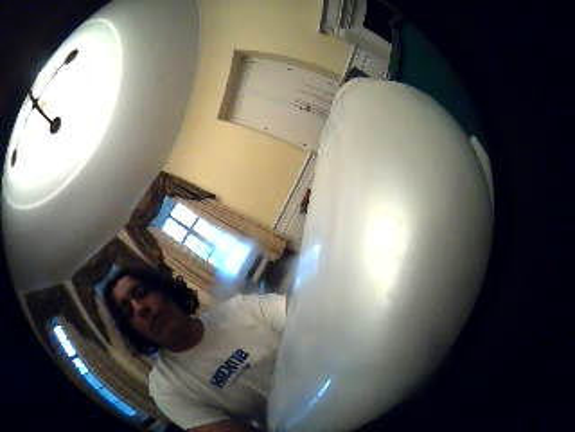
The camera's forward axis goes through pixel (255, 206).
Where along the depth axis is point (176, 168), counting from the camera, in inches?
105.5

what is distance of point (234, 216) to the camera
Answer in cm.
230.3

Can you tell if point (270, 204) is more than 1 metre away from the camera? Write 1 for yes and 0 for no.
1

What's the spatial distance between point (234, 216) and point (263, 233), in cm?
54.6

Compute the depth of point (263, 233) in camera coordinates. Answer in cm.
220.2

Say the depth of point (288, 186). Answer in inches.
89.0

